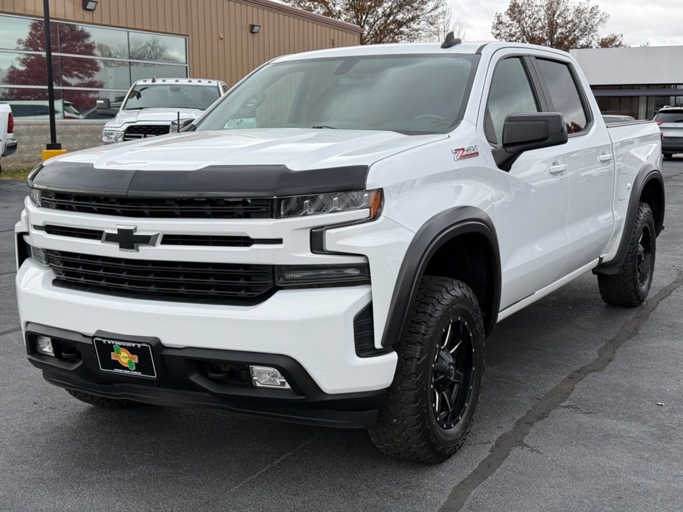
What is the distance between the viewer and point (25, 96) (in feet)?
61.2

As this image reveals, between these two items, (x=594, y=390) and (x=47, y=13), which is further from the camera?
(x=47, y=13)

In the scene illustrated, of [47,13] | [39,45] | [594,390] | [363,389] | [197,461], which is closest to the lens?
[363,389]

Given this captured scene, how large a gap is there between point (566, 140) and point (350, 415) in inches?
74.8

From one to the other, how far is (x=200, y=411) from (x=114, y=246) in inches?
52.0

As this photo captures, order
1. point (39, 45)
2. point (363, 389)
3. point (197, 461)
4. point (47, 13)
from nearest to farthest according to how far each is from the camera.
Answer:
point (363, 389) → point (197, 461) → point (47, 13) → point (39, 45)

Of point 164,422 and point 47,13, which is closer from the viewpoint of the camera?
point 164,422

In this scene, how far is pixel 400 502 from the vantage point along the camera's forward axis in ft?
10.1

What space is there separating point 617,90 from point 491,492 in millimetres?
54693

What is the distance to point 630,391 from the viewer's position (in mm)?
4309

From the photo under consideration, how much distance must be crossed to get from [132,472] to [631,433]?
2.26 m

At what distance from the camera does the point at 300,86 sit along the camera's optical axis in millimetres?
4633

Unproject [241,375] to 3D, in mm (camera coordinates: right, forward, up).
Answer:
(-368, 2959, -438)

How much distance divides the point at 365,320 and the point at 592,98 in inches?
125

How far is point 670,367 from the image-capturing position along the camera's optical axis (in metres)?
4.72

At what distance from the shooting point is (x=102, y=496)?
3.16 meters

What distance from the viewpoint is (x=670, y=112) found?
78.6 feet

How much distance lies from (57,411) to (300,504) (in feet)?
5.38

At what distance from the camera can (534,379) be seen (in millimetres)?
4516

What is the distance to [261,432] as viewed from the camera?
150 inches

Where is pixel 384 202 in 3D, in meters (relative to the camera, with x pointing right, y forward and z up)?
(0.16, 2.96, 0.20)

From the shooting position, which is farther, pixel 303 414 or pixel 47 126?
pixel 47 126

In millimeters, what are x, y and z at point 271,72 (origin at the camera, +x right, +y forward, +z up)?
(-424, 4867, 1108)
